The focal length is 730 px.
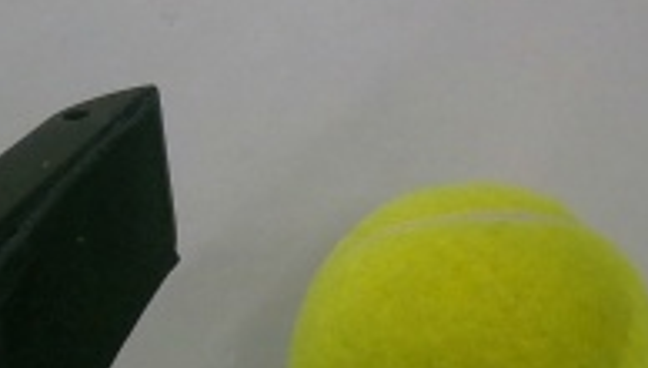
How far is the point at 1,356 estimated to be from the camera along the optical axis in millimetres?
68

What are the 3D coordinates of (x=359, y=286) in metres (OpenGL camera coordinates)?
(0.006, -0.015, -0.112)

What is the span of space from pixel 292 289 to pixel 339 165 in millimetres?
32

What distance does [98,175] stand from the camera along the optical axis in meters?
0.081

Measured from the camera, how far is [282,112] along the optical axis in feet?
0.594

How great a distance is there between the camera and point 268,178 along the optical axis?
0.174m

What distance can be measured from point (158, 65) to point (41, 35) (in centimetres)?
2.8

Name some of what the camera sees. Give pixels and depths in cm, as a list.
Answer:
- ball (479, 352): 9.9 cm

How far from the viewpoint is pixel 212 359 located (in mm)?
157

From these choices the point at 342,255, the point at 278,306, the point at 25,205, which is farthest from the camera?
the point at 278,306

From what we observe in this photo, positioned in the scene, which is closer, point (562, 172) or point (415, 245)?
point (415, 245)

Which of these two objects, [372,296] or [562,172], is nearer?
[372,296]

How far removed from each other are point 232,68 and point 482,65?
0.067 meters

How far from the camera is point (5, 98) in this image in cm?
17.3

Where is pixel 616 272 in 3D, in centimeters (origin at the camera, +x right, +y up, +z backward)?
(4.6, -1.4, -11.0)

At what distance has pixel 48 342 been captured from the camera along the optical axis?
0.074 m

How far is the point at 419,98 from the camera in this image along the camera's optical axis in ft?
0.617

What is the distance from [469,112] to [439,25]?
2.8 cm
